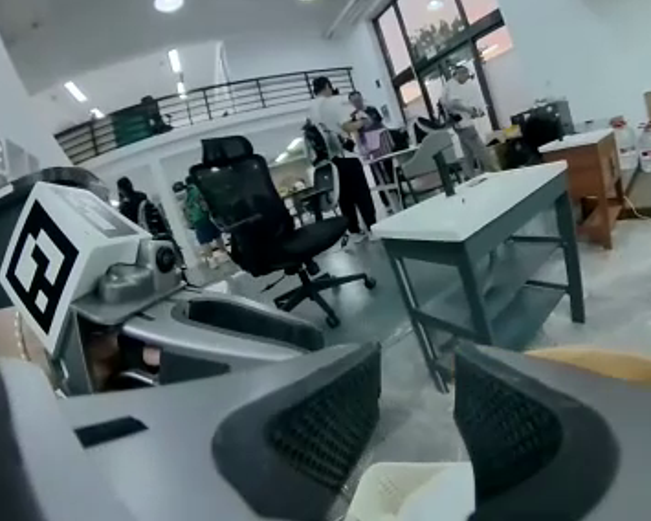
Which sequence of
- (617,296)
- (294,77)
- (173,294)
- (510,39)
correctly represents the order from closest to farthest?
1. (173,294)
2. (617,296)
3. (510,39)
4. (294,77)

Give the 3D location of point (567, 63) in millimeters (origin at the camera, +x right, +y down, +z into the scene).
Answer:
(3080, -2625, 2134)

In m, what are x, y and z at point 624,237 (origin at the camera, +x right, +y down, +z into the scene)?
(1.973, -0.062, 1.164)

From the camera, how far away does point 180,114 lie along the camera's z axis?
17.541 ft

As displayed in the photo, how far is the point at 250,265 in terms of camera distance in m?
1.404

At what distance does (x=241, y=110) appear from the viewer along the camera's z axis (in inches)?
225.92

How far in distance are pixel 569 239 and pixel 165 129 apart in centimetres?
651.7

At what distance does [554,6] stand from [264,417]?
4766 mm

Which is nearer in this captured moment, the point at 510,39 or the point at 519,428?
the point at 519,428

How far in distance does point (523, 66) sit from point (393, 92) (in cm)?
344.1

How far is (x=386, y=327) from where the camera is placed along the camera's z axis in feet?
4.082

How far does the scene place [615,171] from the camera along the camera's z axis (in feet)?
3.774

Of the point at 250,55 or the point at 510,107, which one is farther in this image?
the point at 250,55

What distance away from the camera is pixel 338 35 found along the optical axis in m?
5.815

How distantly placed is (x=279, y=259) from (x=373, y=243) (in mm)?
1377

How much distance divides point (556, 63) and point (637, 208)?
2.707m

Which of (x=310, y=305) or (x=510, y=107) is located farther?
(x=510, y=107)

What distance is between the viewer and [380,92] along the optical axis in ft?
18.911

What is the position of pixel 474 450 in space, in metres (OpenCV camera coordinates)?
(0.047, 0.071, 0.083)

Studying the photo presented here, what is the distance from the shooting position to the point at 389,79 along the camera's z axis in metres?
5.645

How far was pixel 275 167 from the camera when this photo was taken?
6.058 metres

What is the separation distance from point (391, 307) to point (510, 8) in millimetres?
4598

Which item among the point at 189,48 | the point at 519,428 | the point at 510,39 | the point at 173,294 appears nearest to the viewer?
the point at 519,428
